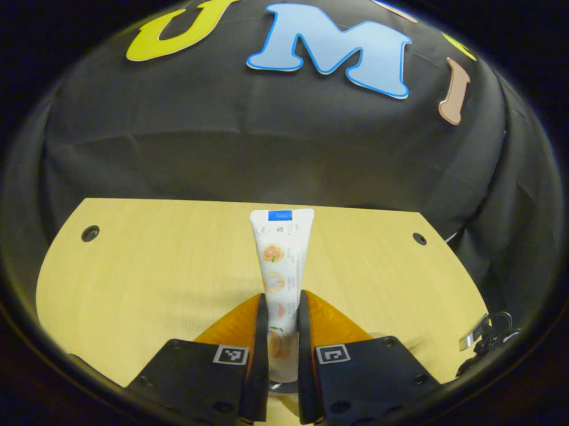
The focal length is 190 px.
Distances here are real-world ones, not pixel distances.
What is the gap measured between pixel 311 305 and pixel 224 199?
34.1cm

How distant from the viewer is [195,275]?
240 mm

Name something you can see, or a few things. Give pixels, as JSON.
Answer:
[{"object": "toothpaste", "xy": [281, 260]}]

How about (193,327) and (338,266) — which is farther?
(338,266)

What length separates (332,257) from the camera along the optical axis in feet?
1.054

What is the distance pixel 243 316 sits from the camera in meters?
0.094

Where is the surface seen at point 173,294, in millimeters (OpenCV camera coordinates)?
(-154, 128, 205)

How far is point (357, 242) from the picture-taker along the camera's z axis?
14.34 inches

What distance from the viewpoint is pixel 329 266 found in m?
0.302

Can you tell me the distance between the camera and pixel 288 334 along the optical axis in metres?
0.103

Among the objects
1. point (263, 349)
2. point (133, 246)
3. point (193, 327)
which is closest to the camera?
point (263, 349)

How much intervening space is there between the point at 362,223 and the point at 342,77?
0.361 metres

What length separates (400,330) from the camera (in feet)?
0.667

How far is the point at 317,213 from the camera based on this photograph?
1.376 feet

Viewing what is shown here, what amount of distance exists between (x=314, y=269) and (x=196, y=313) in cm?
19.7

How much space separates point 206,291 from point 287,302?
17.1 cm

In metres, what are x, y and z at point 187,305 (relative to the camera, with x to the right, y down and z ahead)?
(-0.129, 0.140, 0.198)
